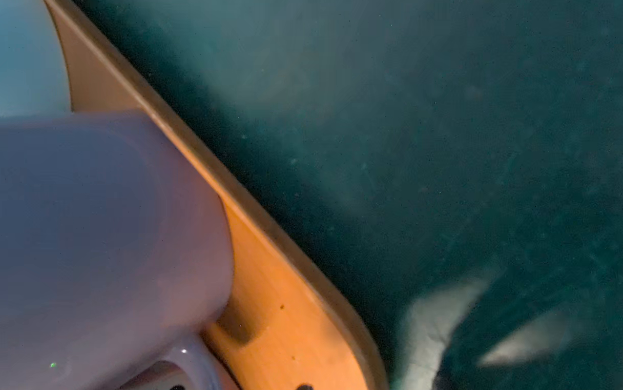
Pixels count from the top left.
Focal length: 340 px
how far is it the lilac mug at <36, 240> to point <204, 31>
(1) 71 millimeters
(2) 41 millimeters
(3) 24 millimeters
(1) 71 millimeters

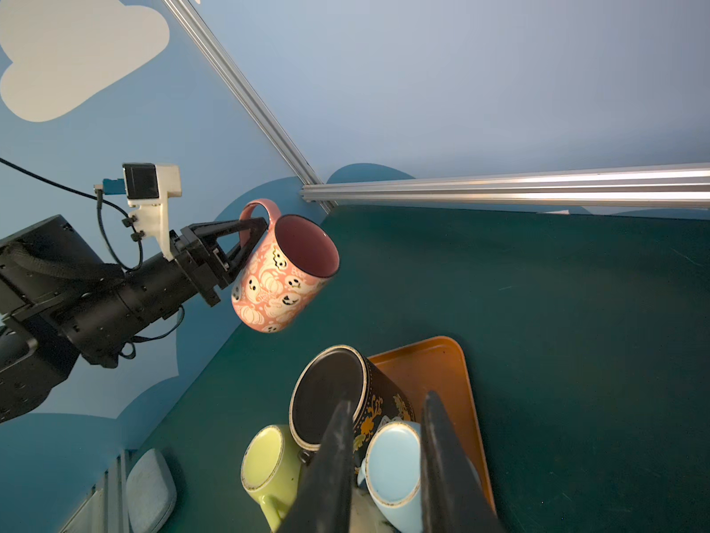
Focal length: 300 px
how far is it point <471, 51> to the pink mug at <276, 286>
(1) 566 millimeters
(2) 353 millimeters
(2) 353 millimeters

